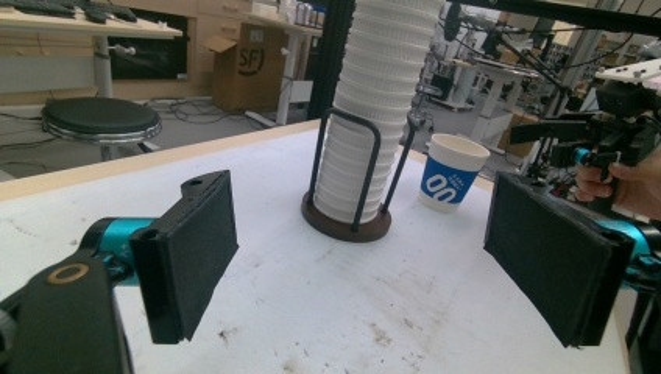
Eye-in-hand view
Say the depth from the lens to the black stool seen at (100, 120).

99.8 centimetres

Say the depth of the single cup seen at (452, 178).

44.1 centimetres

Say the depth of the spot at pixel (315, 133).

66.7 centimetres

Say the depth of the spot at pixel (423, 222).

43.6 centimetres

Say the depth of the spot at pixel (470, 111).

453.6 centimetres

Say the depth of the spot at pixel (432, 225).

43.3 centimetres

